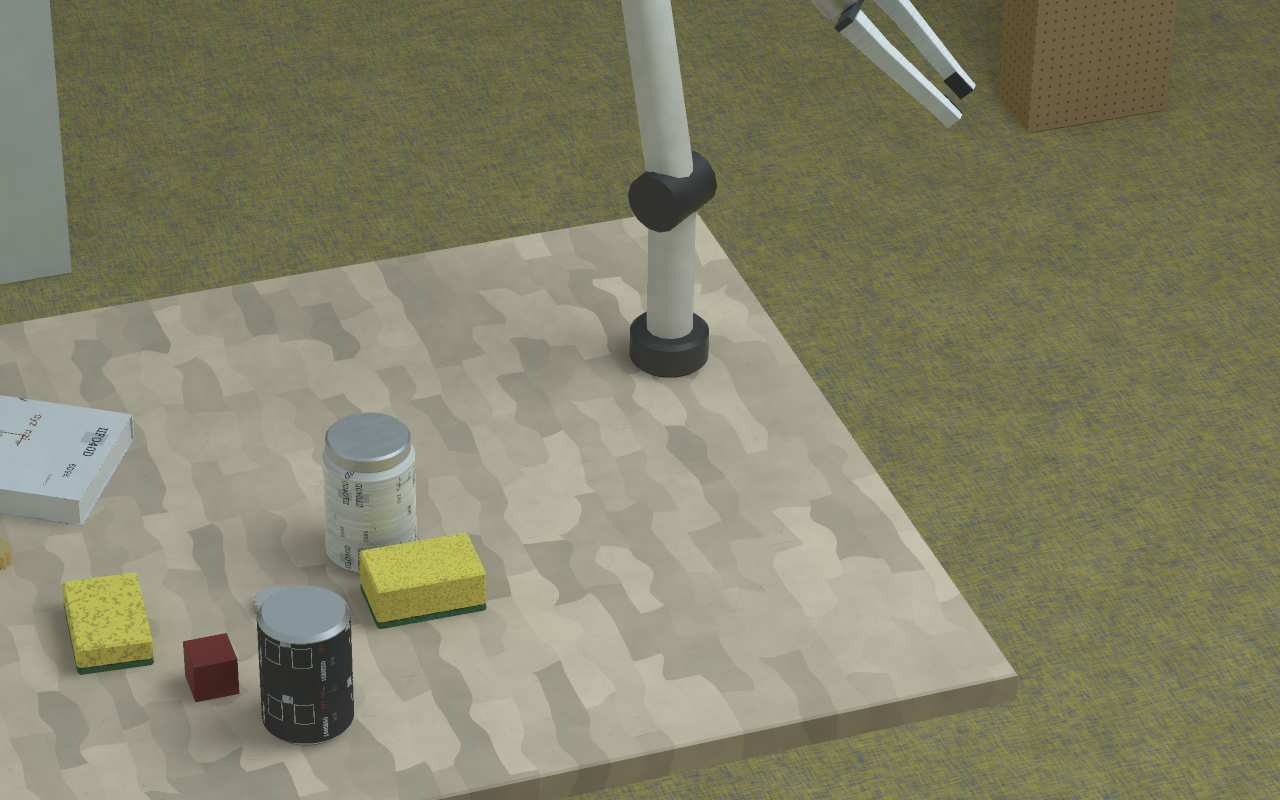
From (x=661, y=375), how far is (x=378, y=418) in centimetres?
36.3

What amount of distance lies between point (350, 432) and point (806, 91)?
2307mm

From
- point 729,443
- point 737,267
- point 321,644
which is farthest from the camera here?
point 737,267

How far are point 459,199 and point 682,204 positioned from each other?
1.791m

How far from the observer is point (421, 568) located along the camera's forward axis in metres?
3.191

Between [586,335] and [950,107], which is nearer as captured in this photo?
[950,107]

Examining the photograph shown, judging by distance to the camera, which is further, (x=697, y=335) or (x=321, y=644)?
(x=697, y=335)

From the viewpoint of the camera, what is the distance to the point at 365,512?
126.22 inches

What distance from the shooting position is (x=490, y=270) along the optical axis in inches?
143.76

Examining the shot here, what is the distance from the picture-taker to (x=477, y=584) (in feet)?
10.470

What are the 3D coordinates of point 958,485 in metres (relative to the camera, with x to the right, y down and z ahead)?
(0.385, 0.103, 4.629)

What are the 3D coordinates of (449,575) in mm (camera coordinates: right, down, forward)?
(-158, 146, 3183)

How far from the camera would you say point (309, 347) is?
353.7 centimetres

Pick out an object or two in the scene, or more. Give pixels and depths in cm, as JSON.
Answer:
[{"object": "cube", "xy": [211, 667], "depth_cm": 308.8}, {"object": "can", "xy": [305, 665], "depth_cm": 301.0}]

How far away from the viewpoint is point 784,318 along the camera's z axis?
4.931 m

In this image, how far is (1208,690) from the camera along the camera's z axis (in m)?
4.307

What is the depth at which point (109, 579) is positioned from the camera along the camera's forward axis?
3.194 metres

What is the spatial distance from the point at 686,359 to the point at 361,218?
1692mm
